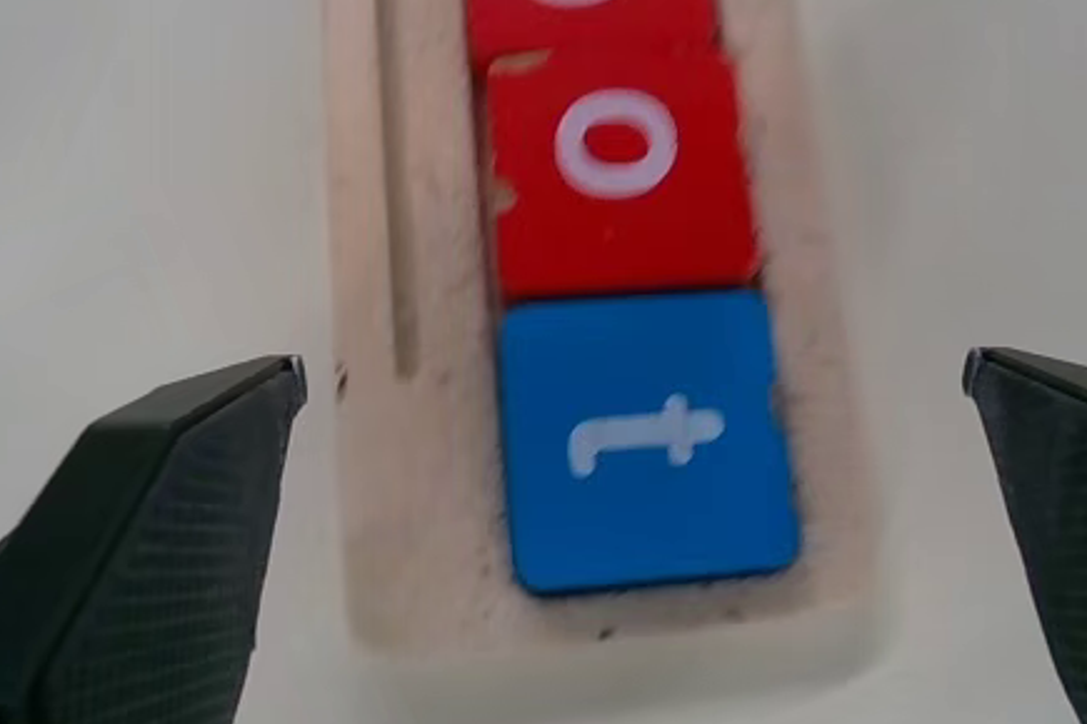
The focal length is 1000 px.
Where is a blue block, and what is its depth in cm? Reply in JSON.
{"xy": [643, 443], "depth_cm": 10.6}
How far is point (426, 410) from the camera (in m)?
0.110
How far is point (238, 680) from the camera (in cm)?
8.4
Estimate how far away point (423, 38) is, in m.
0.123
